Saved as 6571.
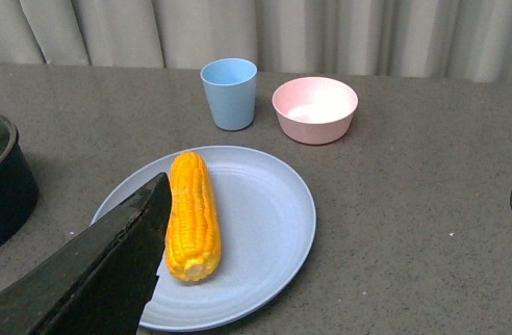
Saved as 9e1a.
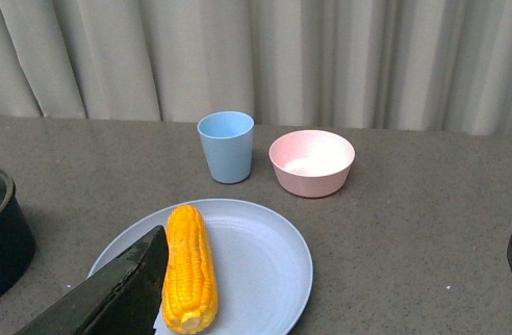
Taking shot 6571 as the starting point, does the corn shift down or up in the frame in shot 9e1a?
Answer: down
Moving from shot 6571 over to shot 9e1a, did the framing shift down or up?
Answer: up
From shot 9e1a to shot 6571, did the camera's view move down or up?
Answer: down
